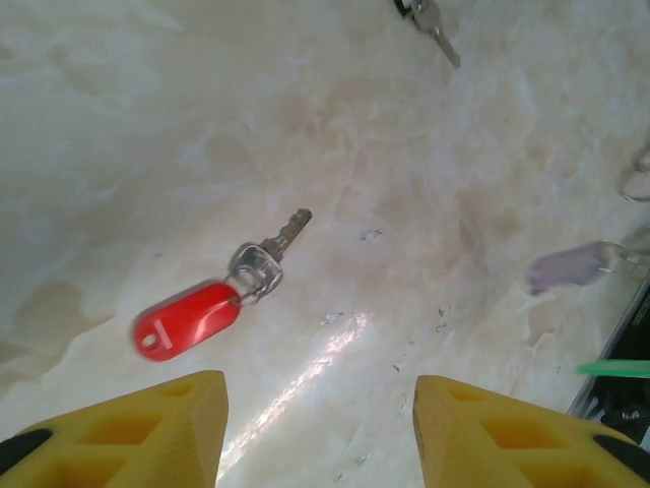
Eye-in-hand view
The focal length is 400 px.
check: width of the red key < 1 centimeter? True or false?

False

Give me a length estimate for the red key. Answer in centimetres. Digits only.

4.9

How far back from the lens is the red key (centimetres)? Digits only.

17.8

